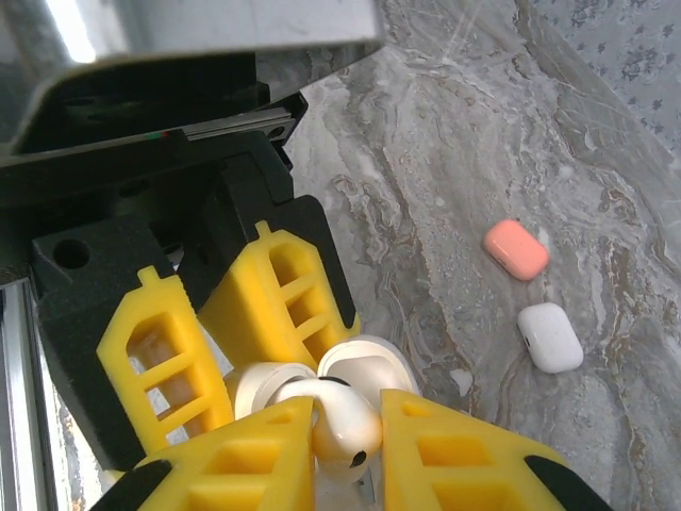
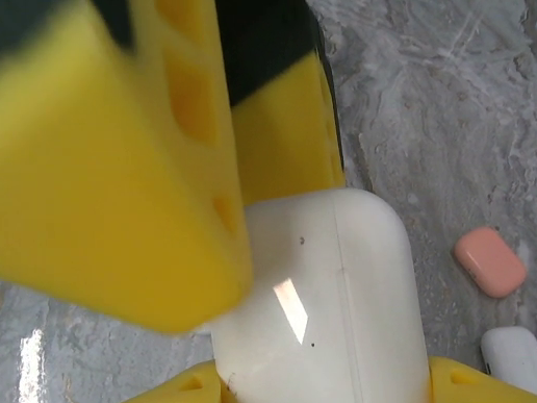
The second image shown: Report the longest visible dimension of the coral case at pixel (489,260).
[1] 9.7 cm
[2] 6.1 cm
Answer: 2
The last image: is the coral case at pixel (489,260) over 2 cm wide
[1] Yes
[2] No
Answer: 1
